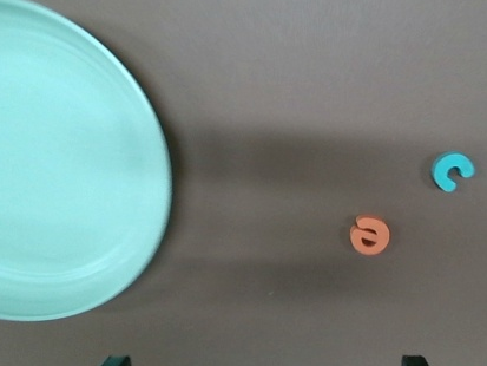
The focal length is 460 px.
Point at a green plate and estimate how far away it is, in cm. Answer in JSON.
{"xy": [45, 176], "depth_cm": 29.1}
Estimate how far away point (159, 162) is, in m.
0.27
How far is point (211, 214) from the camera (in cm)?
30.2
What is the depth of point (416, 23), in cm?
26.9
